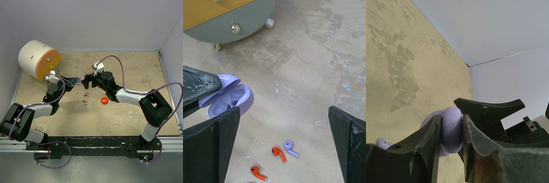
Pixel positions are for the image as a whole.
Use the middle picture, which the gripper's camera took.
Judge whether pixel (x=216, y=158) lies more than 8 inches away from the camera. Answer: no
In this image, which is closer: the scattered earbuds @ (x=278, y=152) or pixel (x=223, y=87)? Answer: pixel (x=223, y=87)
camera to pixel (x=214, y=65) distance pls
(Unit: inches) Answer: 15.8 inches
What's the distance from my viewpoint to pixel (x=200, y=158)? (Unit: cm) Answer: 8.4 centimetres
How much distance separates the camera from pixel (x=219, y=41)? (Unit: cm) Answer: 37.4 centimetres
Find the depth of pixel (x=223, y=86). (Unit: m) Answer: 0.142 metres
